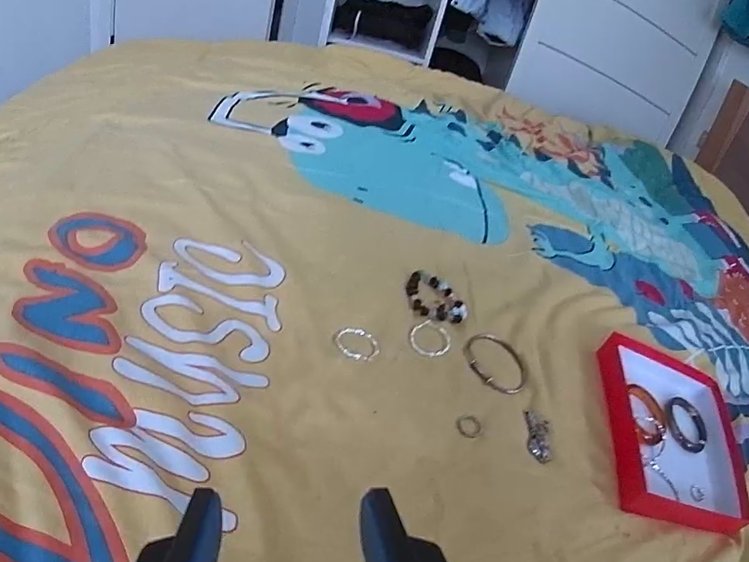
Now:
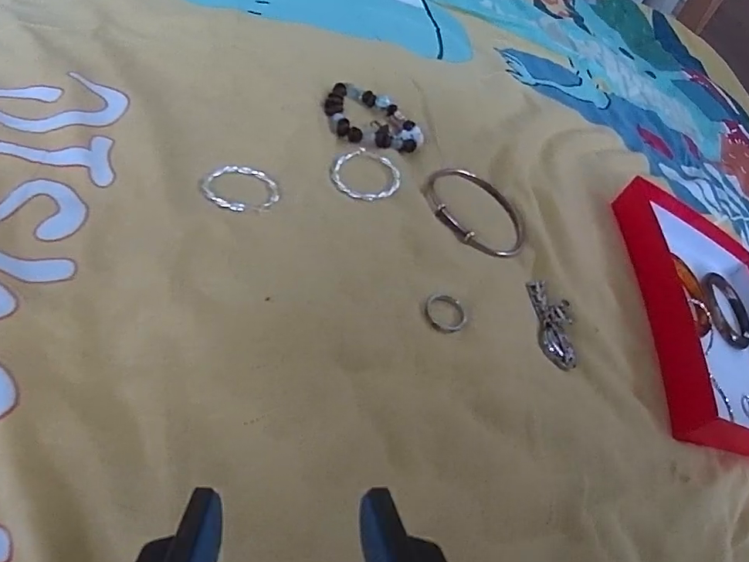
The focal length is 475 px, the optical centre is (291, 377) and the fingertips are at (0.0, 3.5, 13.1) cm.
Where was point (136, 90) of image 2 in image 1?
[288, 264]
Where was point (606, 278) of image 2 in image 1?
[580, 405]
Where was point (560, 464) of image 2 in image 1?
[534, 517]
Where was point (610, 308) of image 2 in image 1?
[580, 424]
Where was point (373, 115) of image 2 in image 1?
[436, 295]
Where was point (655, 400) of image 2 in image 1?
[609, 485]
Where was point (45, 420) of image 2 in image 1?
[259, 459]
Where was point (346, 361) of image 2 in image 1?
[414, 449]
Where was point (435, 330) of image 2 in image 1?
[463, 436]
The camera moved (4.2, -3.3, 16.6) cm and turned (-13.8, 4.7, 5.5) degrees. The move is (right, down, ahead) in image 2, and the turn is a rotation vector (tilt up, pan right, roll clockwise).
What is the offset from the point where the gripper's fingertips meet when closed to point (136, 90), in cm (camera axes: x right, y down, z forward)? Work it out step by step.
Same point in image 1: (288, 264)
Lens distortion: too large to triangulate
Estimated depth ~ 25.0 cm
Right of the camera ~ -9.9 cm
Down from the camera ~ -18.2 cm
From the fingertips = (right, down, depth) - fingertips = (-9.9, -18.2, 25.0) - (0.0, 3.5, 13.1) = (-9.9, -21.7, 11.9) cm
Between the fingers? no
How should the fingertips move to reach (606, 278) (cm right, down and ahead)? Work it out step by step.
Same point in image 1: (580, 405)
Lens distortion: large, but it has little effect on this depth
With the camera's turn undone = (580, 405) rotated by (13.8, -4.7, -5.5) degrees = (530, 265)
Disparity in x = 530 - 606 = -76 px
Pixels from centre = 530 - 291 = 239 px
Depth = (focal length * move right - pixels from centre * move ahead) / disparity = (475 * 4.2 - 239 * 16.6) / (-76) = (1995 - 3967.4) / (-76) = -1972.4 / (-76) = 26.0 cm
Right of the camera ~ 20.9 cm
Down from the camera ~ -6.5 cm
From the fingertips = (right, down, depth) - fingertips = (20.9, -6.5, 26.0) - (0.0, 3.5, 13.1) = (20.9, -10.0, 12.9) cm
Between the fingers? no
